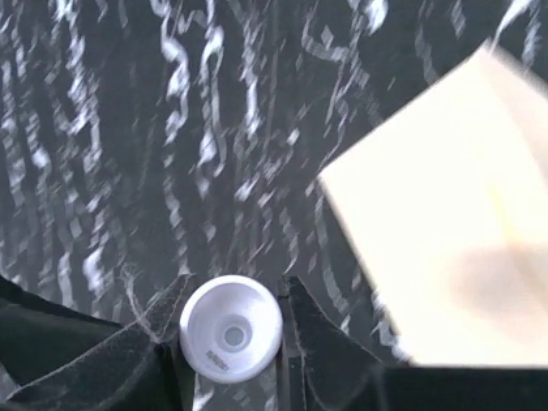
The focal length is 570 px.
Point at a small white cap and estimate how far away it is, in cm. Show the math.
Position in the image: (230, 325)
Edges: (230, 275), (230, 382)
Apparent size = 382 - 275 = 107 px
Real size: about 2.2 cm
Depth = focal length * real size / apparent size = 570 * 2.2 / 107 = 11.7 cm
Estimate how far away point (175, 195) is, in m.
0.447
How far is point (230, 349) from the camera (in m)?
0.117
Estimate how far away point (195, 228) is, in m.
0.436
